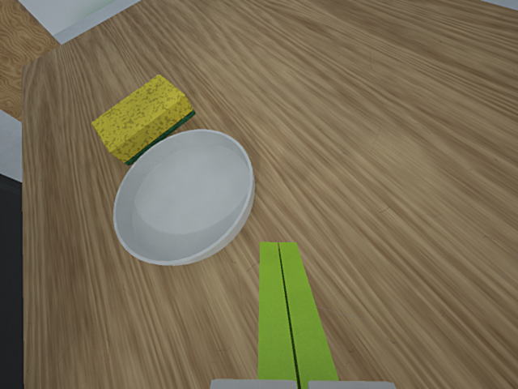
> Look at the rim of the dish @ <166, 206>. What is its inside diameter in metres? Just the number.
0.137
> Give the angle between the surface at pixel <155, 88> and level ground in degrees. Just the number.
0
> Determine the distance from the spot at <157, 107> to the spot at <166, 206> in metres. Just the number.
0.120
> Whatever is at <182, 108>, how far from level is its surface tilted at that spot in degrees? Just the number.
90
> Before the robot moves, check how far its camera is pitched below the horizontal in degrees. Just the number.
61
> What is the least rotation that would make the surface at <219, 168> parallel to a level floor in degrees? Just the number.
0
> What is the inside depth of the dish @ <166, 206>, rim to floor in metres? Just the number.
0.018
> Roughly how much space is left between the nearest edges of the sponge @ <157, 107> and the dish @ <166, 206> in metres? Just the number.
0.026
